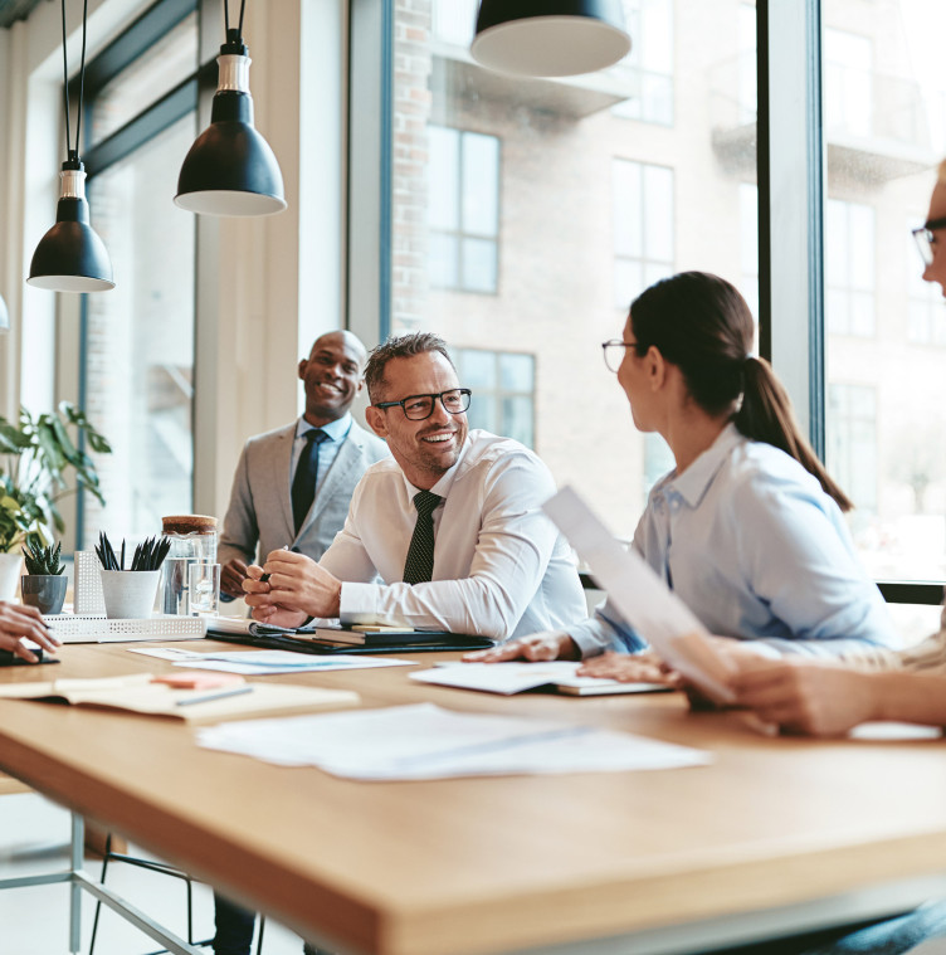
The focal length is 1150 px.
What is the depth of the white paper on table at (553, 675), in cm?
162.9
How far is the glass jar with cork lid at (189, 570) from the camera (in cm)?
273.4
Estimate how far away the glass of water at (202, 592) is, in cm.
274.6
